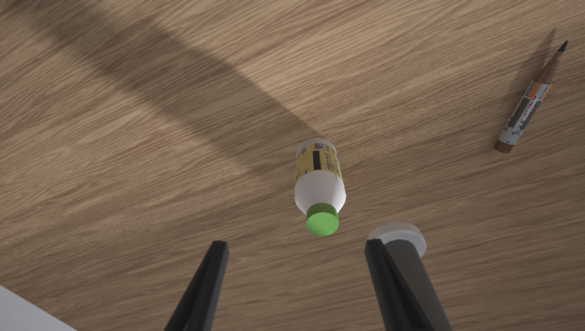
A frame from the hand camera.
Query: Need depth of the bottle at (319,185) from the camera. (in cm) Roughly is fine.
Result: 26 centimetres
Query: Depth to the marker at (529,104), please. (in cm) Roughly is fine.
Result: 29 centimetres
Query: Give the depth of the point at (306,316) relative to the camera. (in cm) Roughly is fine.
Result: 56 centimetres
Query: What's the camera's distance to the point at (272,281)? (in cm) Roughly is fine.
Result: 50 centimetres
